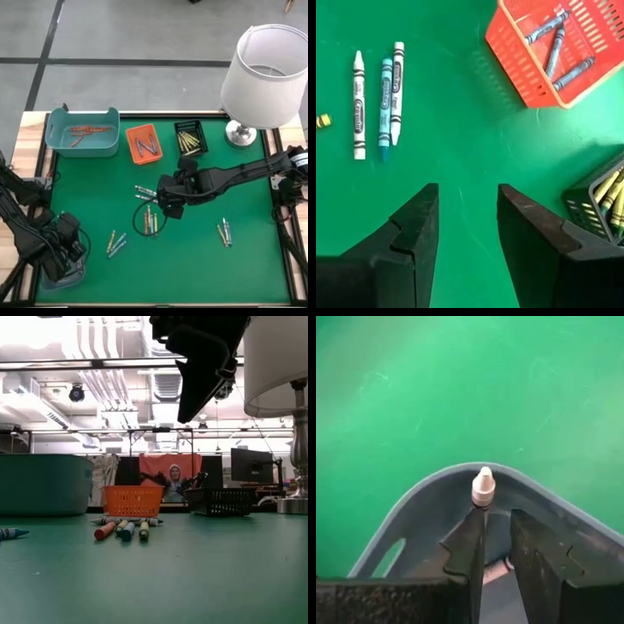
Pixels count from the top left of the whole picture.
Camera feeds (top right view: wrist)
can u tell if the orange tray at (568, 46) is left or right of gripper Right
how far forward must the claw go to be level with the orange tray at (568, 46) ~0.250 m
